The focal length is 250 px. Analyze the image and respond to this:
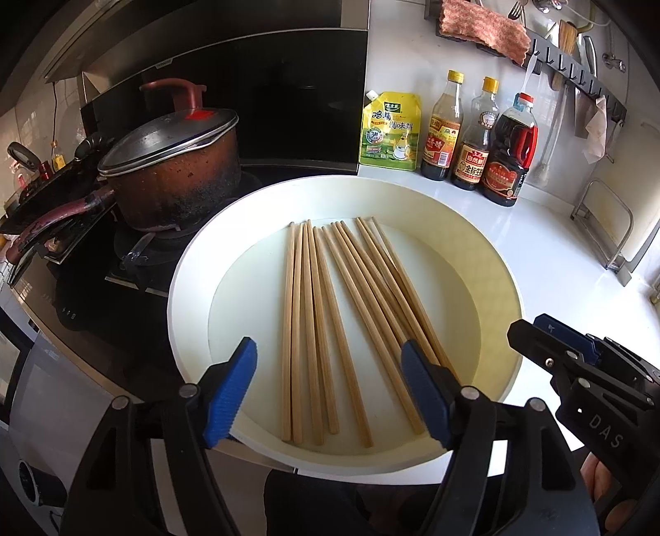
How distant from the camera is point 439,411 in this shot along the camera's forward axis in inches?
2.76

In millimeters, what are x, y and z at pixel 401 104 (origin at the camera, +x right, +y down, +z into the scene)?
(153, -367, 432)

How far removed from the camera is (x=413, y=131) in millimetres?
456

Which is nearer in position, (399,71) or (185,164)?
(185,164)

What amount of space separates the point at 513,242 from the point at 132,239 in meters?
0.583

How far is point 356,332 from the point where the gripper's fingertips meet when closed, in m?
0.085

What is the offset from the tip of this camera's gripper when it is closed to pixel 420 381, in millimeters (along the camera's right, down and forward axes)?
(37, 7, -41)

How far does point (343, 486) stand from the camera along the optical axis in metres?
0.145

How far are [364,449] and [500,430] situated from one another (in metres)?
0.114

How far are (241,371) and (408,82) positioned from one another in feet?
1.888

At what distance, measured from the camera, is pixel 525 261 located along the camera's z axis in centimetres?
32.6

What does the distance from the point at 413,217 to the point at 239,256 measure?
0.208 m

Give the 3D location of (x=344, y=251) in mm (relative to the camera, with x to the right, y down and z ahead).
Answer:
(16, -27, 274)

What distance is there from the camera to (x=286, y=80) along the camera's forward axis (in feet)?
1.208

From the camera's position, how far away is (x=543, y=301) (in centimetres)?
27.0

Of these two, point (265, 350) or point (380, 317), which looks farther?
point (380, 317)

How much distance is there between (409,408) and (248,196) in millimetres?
248

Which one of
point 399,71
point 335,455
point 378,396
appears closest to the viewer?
point 335,455

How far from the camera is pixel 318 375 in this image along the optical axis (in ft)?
0.604

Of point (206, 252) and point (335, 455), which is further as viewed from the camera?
point (206, 252)

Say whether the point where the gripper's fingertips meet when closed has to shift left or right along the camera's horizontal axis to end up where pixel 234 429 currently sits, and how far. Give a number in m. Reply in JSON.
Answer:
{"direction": "left", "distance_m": 0.047}

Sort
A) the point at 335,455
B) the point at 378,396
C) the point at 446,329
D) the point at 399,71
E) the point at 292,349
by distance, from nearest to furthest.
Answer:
the point at 335,455, the point at 378,396, the point at 292,349, the point at 446,329, the point at 399,71

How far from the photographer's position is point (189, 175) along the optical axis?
0.219 meters

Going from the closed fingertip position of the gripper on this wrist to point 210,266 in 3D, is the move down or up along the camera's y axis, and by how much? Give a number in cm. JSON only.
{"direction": "up", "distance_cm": 4.4}

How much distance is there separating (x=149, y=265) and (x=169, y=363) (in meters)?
0.115

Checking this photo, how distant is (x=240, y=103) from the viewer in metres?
0.409

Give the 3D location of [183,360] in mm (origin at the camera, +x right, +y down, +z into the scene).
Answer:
(-88, 50, 128)
